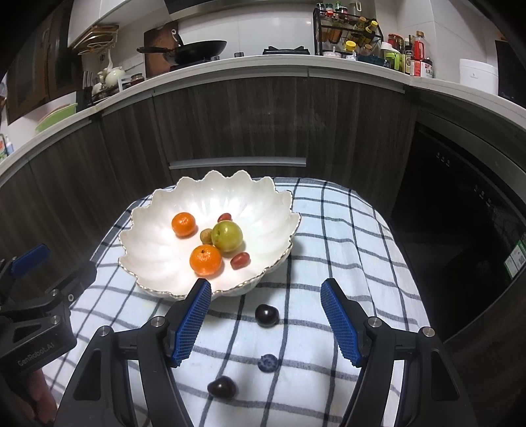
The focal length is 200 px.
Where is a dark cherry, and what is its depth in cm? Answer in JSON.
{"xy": [267, 315], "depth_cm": 21.9}
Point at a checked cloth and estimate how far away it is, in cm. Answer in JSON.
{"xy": [345, 230], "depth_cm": 33.7}
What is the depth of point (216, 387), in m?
0.15
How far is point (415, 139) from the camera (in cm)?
52.1
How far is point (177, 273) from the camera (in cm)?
28.3
